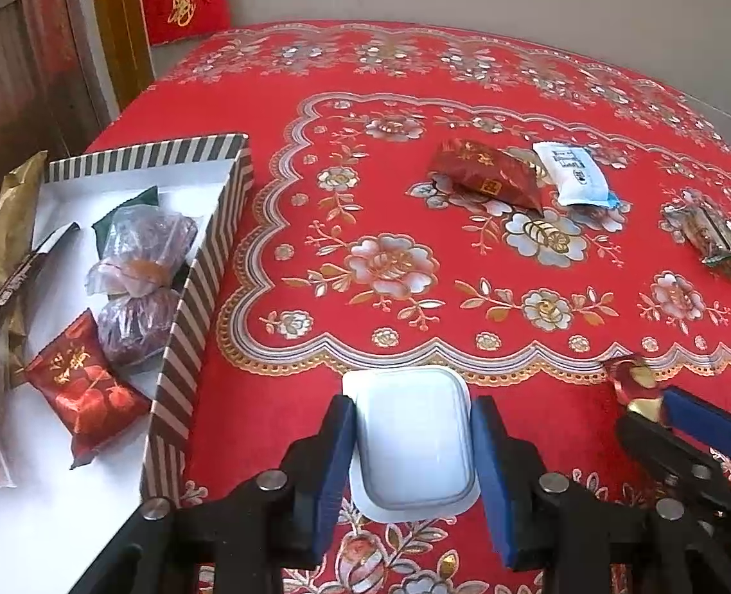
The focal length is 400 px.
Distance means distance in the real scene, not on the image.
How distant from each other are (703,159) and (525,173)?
323 millimetres

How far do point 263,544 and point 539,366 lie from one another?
0.155m

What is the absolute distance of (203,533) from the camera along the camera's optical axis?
68 millimetres

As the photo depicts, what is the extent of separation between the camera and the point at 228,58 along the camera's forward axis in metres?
0.414

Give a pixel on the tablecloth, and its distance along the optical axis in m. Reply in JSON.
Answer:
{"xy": [543, 360], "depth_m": 0.177}

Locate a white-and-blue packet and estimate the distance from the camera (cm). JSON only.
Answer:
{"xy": [572, 173], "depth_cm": 24.0}

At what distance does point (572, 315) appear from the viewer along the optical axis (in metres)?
0.193

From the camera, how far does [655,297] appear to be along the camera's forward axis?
0.664ft

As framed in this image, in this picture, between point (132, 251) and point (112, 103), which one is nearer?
point (132, 251)

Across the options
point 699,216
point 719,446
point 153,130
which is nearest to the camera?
point 719,446

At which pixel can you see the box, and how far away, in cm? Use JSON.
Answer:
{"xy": [203, 283], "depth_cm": 17.1}

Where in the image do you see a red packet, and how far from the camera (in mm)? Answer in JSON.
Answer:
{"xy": [485, 177], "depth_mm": 232}

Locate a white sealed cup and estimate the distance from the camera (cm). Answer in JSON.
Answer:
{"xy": [412, 437], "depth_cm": 10.9}

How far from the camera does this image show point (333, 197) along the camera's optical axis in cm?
24.2

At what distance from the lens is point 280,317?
189mm

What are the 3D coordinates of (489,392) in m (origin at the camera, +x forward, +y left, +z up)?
(0.167, -0.055, -0.043)

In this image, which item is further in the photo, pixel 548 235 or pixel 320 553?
pixel 548 235

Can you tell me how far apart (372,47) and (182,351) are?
1.438 ft

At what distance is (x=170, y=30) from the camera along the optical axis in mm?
511

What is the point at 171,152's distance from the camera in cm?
22.5

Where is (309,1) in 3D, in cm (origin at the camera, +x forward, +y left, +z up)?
(49.4, 10.3, 46.5)

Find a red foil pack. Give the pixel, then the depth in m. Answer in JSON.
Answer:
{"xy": [84, 392], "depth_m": 0.136}

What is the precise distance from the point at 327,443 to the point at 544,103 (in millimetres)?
408
